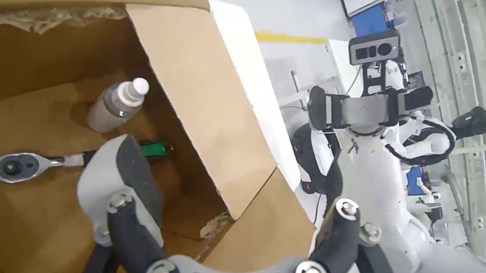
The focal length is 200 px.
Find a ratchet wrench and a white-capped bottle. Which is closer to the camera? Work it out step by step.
Ratchet wrench: pixel (16, 167), depth ≈ 18.5 cm
White-capped bottle: pixel (115, 109), depth ≈ 20.7 cm
Compare the depths: 18.5 < 20.7
Closer to the camera: ratchet wrench
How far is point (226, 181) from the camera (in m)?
0.22
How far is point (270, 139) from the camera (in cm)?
60.6
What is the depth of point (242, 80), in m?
0.54
